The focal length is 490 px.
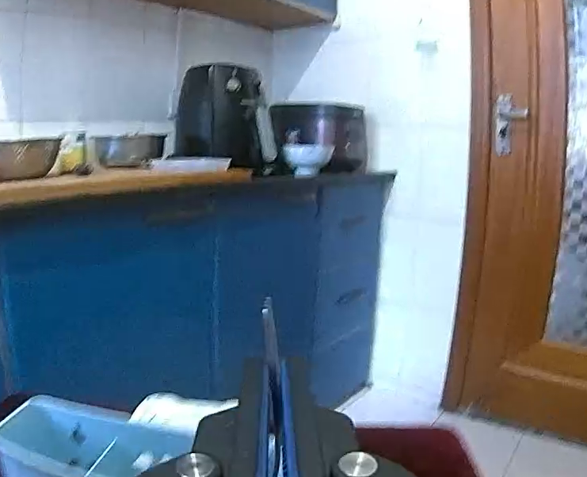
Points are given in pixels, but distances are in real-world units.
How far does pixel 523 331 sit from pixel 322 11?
1.24m

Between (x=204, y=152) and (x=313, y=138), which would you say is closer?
(x=204, y=152)

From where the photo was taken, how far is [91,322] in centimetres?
79.3

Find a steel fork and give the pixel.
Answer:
(268, 331)

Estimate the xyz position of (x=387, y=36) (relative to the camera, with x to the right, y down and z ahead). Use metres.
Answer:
(0.323, -0.680, 1.526)

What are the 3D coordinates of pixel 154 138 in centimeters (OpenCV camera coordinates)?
(-34.5, -25.1, 116.0)

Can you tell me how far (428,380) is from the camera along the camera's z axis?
5.295ft

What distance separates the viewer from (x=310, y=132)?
145.1cm

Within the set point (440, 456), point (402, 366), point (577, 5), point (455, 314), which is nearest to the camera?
point (440, 456)

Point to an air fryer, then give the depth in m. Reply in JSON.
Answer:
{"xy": [220, 125], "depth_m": 1.232}

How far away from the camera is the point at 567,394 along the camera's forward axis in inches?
51.07

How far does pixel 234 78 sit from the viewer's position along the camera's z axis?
1239mm

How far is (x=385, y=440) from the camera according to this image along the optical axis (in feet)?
1.65

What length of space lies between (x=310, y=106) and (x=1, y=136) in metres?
0.89

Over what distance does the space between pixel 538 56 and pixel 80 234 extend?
1.30 metres

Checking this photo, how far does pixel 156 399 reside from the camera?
410mm

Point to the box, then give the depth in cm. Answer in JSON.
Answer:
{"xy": [62, 449], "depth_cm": 30.0}

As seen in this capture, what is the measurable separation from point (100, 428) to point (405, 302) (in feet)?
4.71

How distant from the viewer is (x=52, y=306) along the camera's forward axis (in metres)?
0.72

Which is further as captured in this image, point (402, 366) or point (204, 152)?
point (402, 366)
